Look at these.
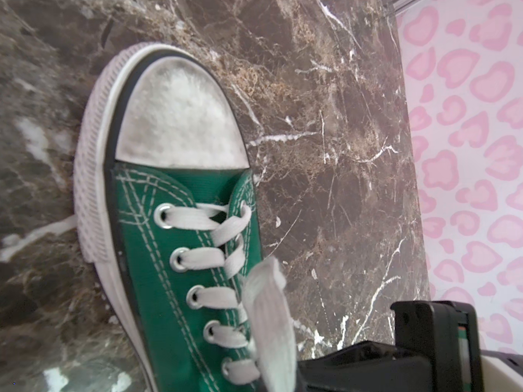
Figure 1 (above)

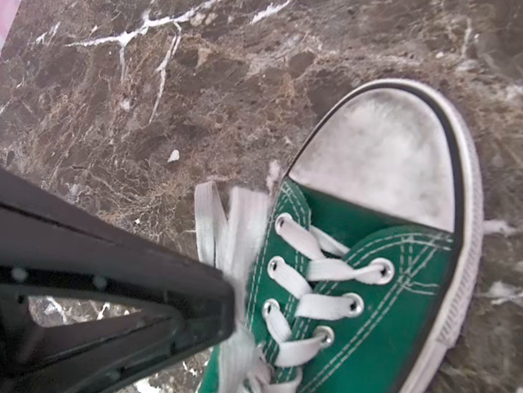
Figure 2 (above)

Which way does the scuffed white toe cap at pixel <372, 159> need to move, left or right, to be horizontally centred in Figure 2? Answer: Left.
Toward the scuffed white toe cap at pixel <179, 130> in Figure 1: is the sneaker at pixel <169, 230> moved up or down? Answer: Up.
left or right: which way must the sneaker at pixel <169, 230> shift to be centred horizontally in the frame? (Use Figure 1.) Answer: Right.
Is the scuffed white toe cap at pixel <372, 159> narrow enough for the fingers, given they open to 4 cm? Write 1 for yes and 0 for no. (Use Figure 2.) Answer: 0
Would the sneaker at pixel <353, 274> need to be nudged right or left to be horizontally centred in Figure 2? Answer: Left.
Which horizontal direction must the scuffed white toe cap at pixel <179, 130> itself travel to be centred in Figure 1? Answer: Right.
